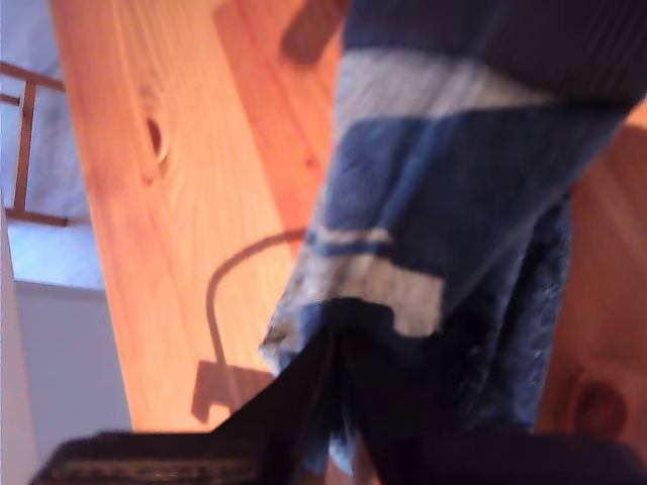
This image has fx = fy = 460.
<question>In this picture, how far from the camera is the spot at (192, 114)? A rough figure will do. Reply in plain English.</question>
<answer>Close to 183 mm.</answer>
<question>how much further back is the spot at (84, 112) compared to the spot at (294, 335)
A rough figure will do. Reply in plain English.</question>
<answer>Approximately 78 mm.</answer>
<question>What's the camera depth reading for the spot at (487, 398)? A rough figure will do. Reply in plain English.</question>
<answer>113 mm.</answer>
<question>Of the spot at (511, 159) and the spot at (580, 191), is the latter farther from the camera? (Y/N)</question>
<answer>Y</answer>
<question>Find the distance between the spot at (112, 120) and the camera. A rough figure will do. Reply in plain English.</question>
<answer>Depth: 203 mm.</answer>
